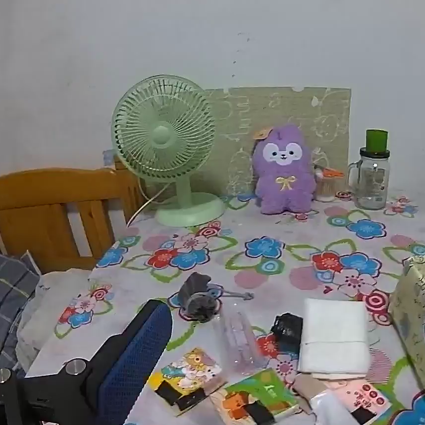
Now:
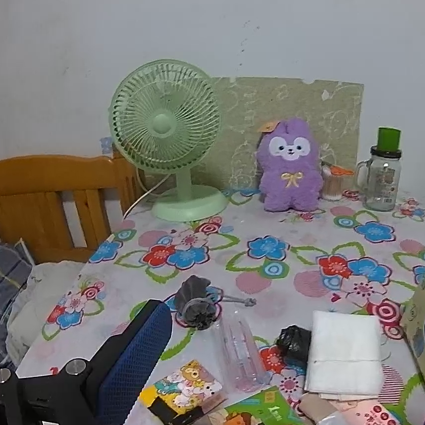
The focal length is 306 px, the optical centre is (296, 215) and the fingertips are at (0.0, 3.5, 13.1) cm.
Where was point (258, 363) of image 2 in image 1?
[255, 350]
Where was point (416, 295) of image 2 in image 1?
[400, 282]
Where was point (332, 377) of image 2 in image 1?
[322, 357]
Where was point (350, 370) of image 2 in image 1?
[339, 351]
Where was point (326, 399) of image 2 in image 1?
[317, 379]
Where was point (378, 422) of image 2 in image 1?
[367, 399]
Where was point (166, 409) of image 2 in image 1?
[171, 391]
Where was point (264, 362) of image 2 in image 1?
[261, 348]
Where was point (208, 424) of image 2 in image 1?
[210, 404]
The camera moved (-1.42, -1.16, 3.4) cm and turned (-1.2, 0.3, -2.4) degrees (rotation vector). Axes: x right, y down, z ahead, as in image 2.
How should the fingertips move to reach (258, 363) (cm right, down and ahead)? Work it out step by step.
Match in image 1: (255, 350)
Lens distortion: too large to triangulate
Depth by eye: about 29.3 cm
Right of the camera: about -4.0 cm
Down from the camera: about 15.6 cm
Offset = (right, down, depth) - fingertips = (-4.0, 15.6, 29.3) - (0.0, 3.5, 13.1) = (-4.0, 12.1, 16.2) cm
Between the fingers? no
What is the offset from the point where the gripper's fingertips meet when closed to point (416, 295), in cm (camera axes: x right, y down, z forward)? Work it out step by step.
Match in image 1: (400, 282)
Lens distortion: too large to triangulate
Depth by eye: about 31.8 cm
Right of the camera: about 13.5 cm
Down from the camera: about 9.0 cm
Offset = (right, down, depth) - fingertips = (13.5, 9.0, 31.8) - (0.0, 3.5, 13.1) = (13.5, 5.5, 18.7) cm
Between the fingers? no
